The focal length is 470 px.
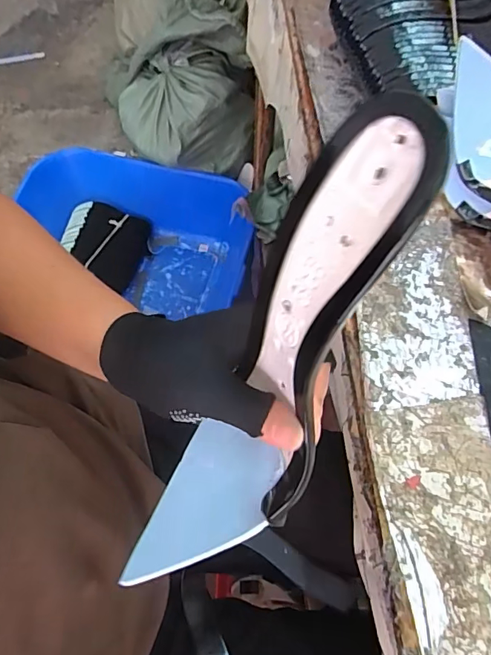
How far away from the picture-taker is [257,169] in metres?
1.094

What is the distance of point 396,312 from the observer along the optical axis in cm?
40.7

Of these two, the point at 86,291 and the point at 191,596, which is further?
the point at 191,596

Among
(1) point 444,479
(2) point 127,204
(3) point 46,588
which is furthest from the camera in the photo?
(2) point 127,204

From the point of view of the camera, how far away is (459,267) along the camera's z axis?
1.401 ft

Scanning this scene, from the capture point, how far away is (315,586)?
1.315ft

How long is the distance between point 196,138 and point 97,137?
1.886ft

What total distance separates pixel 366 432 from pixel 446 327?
0.388ft

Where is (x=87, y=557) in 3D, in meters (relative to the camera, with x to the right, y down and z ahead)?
(-0.108, 0.157, 0.304)

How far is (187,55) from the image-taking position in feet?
3.690

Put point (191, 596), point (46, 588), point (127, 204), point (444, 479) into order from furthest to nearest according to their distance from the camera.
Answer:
point (127, 204)
point (191, 596)
point (444, 479)
point (46, 588)

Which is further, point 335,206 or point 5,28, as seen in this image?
point 5,28

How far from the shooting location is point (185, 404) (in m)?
0.242

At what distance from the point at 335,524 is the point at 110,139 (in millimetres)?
1428

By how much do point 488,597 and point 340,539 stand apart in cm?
13.3

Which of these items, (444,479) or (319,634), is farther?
(319,634)

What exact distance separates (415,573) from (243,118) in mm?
1094

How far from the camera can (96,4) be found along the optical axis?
1858mm

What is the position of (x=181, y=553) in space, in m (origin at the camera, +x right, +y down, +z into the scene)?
(-0.033, 0.116, 0.227)

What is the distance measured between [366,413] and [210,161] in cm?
94.9

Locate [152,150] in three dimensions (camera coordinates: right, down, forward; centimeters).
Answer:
(-22.1, -41.3, 118.2)

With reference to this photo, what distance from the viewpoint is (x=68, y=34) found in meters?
1.797

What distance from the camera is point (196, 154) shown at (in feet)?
3.835
